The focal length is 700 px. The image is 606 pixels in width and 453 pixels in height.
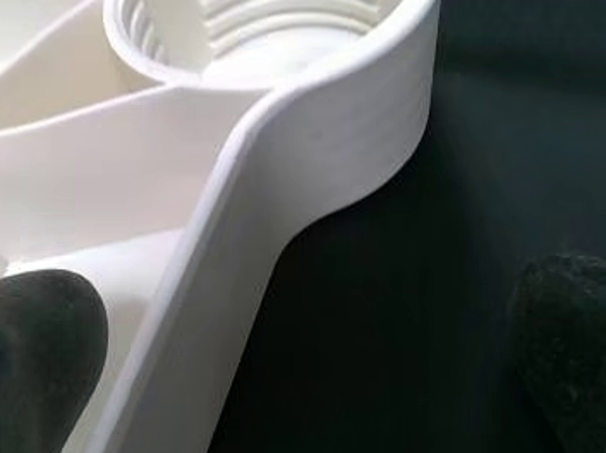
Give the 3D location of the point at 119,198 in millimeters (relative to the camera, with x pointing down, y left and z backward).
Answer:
(-5, 33, -122)

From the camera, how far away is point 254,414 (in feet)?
0.36

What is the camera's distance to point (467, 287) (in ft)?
0.39

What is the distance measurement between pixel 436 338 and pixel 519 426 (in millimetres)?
18

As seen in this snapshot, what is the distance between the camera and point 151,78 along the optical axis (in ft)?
0.35

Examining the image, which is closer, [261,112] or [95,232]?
[261,112]

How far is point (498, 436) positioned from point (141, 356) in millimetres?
54

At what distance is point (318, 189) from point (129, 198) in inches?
1.32

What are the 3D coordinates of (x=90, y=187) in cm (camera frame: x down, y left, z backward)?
(-0.7, 3.8, -12.0)

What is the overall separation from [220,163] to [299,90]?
1.6cm

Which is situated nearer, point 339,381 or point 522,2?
point 339,381

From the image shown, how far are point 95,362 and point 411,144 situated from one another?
66 millimetres

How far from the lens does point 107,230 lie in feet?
0.42

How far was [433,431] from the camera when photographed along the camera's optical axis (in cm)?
10.5

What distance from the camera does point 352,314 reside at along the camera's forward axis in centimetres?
12.0

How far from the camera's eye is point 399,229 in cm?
12.9

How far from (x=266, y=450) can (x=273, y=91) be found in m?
0.05

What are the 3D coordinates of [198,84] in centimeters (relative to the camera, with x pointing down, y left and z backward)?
(-2.1, 1.6, -10.3)

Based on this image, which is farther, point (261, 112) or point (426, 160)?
point (426, 160)

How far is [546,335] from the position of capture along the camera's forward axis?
94 millimetres

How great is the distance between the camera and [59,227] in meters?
0.13
